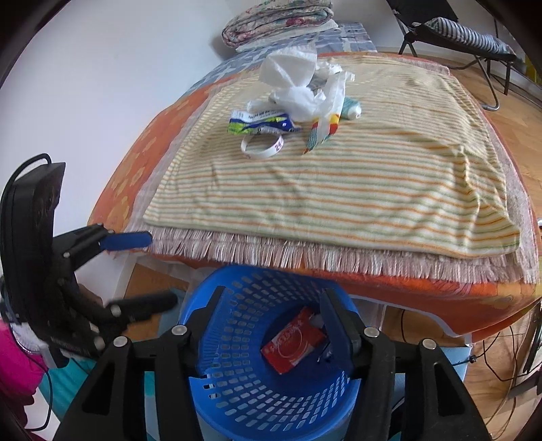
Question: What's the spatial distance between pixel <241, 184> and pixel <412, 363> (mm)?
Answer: 247 mm

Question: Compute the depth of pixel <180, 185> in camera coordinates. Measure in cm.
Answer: 31 cm

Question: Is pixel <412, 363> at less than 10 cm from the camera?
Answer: yes

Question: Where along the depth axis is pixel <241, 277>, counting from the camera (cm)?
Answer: 30 cm

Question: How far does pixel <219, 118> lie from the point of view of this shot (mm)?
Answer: 370 mm

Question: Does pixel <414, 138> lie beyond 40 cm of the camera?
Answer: no

